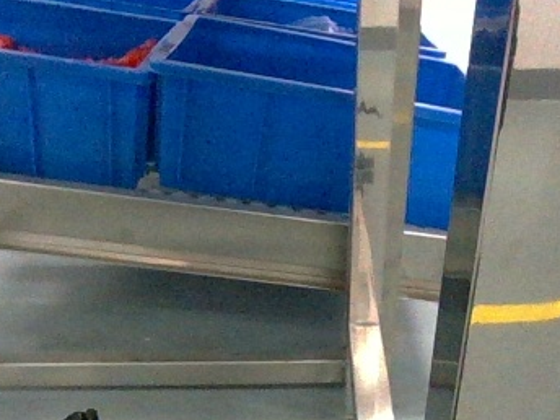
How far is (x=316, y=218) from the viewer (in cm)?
86.2

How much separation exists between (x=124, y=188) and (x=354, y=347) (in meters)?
0.369

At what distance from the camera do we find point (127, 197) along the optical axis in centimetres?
84.2

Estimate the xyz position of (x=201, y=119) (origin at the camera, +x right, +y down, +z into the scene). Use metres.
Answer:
(-0.101, -0.114, 0.854)

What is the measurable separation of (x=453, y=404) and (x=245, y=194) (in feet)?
2.325

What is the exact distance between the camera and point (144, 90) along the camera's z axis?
85.1cm

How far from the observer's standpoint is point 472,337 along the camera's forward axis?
7.55 inches

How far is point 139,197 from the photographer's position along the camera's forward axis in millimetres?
843

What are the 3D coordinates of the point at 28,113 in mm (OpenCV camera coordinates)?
(-319, -121, 850)

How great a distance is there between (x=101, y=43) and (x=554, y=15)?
1060 mm

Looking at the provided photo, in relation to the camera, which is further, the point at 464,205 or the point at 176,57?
the point at 176,57

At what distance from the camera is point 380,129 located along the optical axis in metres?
0.684

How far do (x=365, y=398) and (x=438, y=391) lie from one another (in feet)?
1.515

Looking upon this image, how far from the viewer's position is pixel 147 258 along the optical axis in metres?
0.882

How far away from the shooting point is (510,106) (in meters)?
0.162

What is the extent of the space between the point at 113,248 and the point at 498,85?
77.1 cm

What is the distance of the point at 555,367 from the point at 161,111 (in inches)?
28.15

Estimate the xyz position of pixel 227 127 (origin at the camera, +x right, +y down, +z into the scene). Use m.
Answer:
(-0.068, -0.104, 0.858)

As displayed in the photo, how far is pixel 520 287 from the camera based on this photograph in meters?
0.183
